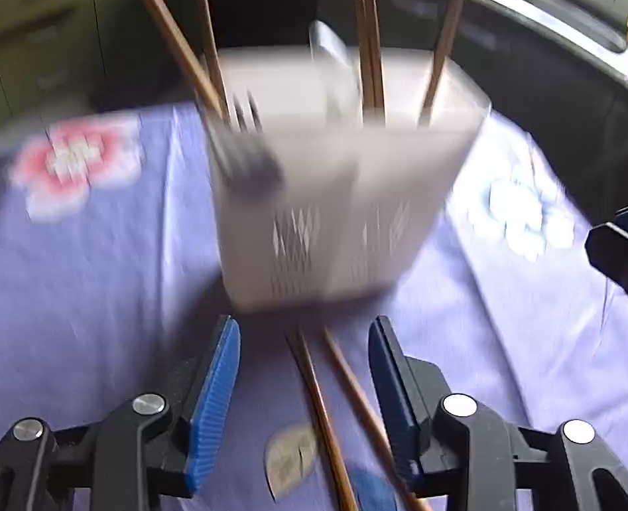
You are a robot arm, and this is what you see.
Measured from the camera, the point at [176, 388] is 0.086 m away.
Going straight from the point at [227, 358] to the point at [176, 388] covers 0.019 m.
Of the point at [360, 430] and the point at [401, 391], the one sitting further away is the point at [360, 430].
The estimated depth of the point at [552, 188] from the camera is 0.425 m.
